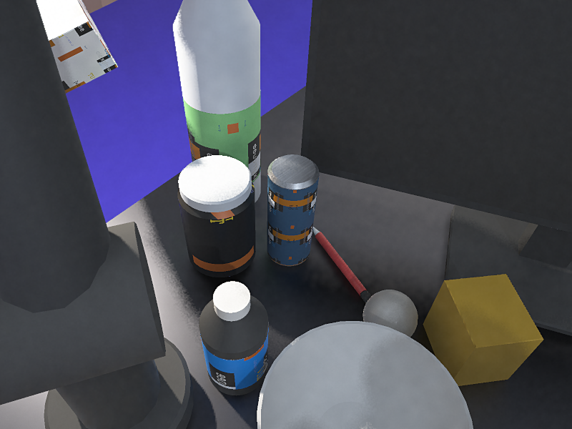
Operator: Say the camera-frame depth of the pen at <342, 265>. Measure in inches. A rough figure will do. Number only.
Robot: 22
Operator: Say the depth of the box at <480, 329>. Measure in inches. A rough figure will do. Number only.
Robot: 16
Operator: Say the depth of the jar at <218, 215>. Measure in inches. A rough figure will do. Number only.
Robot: 18
